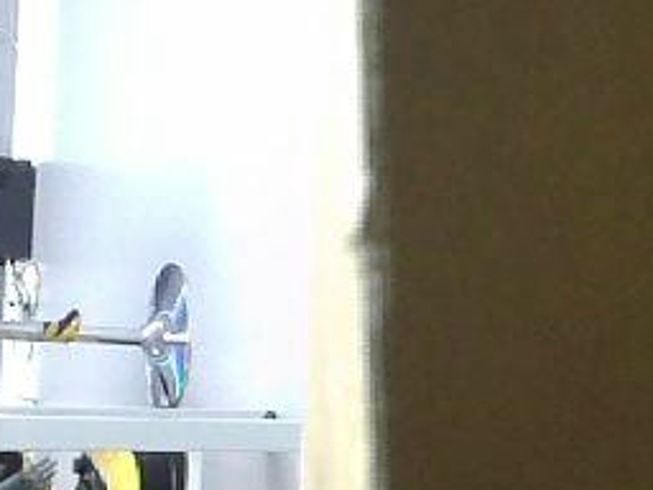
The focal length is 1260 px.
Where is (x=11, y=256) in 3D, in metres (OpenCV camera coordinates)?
(-1.145, 0.043, 4.585)

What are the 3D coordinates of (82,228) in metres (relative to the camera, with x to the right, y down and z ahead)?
(-0.777, -0.052, 4.022)

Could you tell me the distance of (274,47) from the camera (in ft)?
9.13

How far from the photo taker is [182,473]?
3.10m

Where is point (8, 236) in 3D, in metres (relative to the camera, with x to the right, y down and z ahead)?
(-1.153, -0.031, 4.584)

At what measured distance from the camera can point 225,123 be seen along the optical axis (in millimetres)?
2998

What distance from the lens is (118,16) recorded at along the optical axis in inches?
152.20

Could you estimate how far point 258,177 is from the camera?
2.80m

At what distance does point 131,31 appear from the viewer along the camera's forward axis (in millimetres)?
3746

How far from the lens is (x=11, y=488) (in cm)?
333.1

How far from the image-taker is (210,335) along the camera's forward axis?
2995mm

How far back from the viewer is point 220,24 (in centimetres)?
308.2
